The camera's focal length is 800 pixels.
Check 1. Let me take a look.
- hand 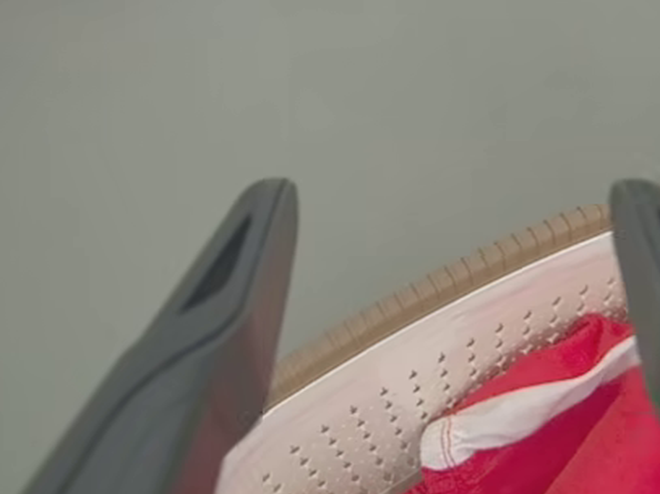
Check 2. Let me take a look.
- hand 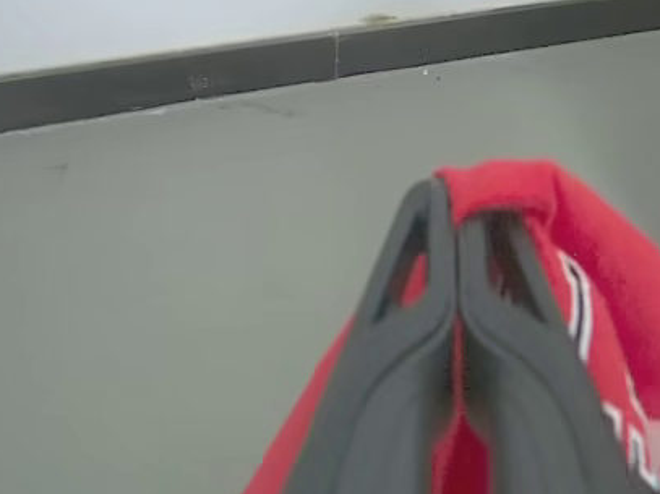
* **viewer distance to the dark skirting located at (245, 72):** 628 millimeters
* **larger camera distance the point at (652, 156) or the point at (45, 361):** the point at (652, 156)
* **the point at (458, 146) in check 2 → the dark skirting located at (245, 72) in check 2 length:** 177 millimeters
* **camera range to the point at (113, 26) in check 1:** 569 millimeters
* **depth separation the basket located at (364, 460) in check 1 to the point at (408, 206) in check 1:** 116 millimeters
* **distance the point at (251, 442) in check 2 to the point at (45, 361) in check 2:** 135 millimeters
